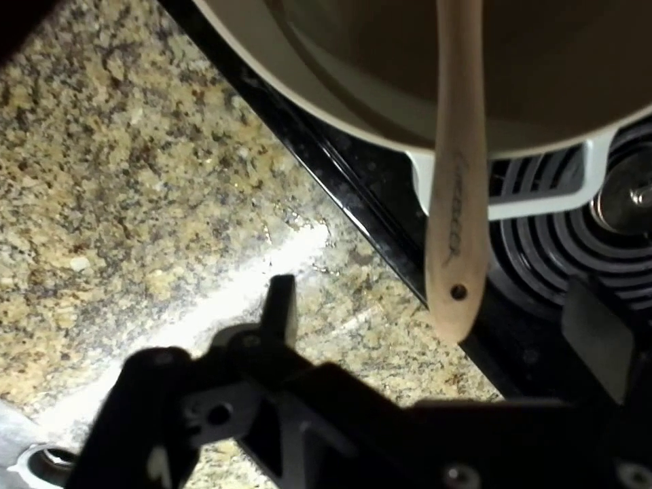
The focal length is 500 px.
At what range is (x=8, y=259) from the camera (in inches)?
16.41

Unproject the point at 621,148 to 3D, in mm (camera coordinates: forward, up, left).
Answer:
(313, 61, -189)

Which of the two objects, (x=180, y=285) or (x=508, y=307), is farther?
(x=180, y=285)

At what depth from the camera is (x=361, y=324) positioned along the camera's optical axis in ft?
1.483

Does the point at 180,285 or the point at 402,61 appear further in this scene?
the point at 180,285

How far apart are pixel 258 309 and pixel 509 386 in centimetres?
22.3

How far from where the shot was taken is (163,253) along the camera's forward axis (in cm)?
41.5

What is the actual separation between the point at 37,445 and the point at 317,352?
0.551 metres

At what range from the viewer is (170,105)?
0.358m

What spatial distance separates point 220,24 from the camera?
199 mm

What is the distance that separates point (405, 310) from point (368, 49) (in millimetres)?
249

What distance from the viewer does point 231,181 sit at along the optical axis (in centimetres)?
38.5

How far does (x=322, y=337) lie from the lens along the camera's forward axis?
459 millimetres

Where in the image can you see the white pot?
[324, 84]

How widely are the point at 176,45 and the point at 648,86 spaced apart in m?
0.279

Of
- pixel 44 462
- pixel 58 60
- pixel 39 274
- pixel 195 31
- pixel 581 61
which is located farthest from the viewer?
pixel 44 462

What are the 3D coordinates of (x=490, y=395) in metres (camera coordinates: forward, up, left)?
(0.494, -0.151, -0.164)

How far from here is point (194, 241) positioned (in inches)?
16.14
